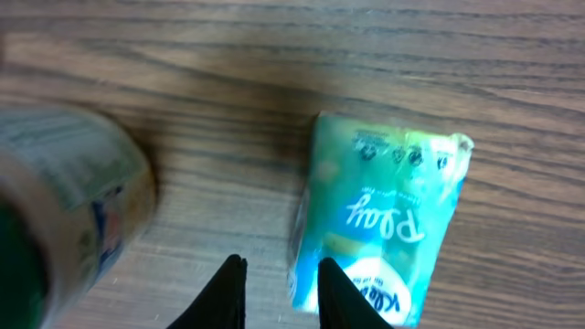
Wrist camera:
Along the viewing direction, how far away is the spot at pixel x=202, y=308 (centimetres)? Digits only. 6.2
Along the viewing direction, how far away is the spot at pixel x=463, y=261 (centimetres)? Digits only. 13.4
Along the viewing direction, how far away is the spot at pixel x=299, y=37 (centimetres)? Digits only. 11.0
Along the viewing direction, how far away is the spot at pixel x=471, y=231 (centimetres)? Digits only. 13.0
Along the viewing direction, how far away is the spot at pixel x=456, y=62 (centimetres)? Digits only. 11.2
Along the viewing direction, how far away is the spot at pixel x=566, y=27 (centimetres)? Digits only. 10.8
